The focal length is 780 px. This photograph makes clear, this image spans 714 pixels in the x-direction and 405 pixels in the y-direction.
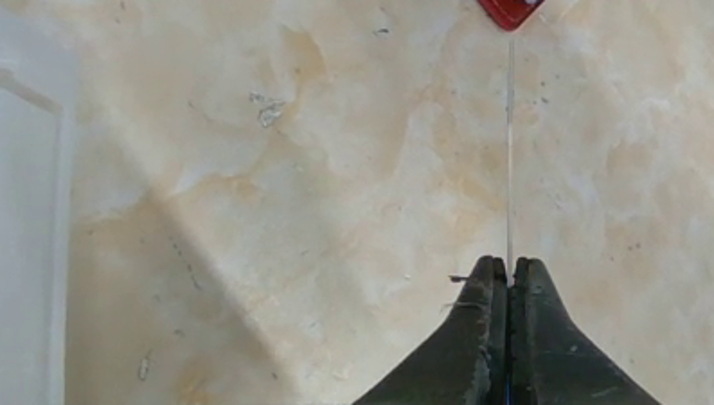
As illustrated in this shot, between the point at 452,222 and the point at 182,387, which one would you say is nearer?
the point at 182,387

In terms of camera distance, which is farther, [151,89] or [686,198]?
[686,198]

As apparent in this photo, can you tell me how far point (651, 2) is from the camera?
0.372 meters

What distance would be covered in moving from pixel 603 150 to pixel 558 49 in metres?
0.049

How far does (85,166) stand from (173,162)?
24 millimetres

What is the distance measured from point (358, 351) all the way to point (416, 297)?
0.029 metres

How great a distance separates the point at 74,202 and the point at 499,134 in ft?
0.505

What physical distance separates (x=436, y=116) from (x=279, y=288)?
90 mm

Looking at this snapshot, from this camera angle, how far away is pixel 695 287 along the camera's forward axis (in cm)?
33.7

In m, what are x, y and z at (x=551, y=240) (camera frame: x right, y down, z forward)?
(0.078, 0.015, 0.305)

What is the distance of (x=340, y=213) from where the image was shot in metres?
0.266

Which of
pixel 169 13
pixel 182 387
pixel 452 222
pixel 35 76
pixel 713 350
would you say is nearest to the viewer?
pixel 35 76

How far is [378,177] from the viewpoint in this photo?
0.904 ft

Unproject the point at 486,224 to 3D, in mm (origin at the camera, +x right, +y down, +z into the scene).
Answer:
(50, 8, 293)

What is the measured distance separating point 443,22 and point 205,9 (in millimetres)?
93

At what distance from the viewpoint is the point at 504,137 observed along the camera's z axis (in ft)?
1.004

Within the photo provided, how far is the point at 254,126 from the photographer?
26.0 cm

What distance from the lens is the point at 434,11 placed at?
305 mm

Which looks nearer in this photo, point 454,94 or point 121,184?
point 121,184

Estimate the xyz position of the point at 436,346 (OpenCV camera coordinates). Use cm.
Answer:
(1.0, 1.8, 10.0)

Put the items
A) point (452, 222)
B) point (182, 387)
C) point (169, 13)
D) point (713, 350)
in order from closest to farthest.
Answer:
point (182, 387)
point (169, 13)
point (452, 222)
point (713, 350)

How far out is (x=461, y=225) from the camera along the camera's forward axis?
287 mm

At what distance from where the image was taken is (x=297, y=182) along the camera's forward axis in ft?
0.858
